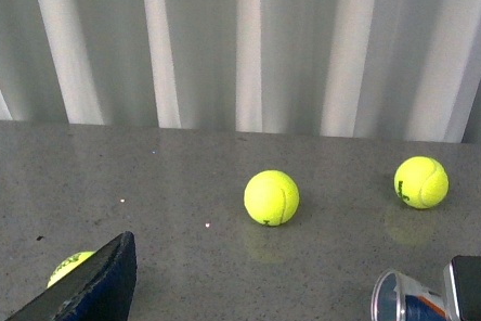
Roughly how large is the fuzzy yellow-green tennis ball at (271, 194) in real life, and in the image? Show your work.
Actual size ≈ 6.5 cm
Opposite edges: (271, 170), (271, 225)
Apparent size = 225 - 170 = 55 px
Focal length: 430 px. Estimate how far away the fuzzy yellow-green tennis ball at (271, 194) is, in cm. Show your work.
Depth = focal length · actual size / apparent size = 430 · 6.5 / 55 = 50.8 cm
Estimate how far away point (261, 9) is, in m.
0.624
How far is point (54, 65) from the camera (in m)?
0.700
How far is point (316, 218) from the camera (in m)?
0.555
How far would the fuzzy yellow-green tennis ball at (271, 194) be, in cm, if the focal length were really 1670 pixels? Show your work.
Depth = focal length · actual size / apparent size = 1670 · 6.5 / 55 = 197.4 cm
